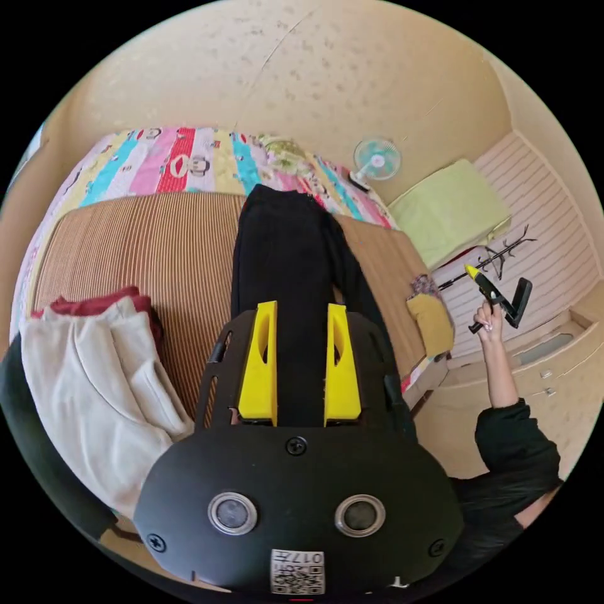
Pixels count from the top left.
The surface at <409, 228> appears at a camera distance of 1.90 meters.
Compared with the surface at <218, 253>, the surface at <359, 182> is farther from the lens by 0.84 meters.
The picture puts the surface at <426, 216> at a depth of 1.71 meters.
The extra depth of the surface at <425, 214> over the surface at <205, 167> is 1.18 meters.
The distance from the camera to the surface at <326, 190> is 0.94 meters.
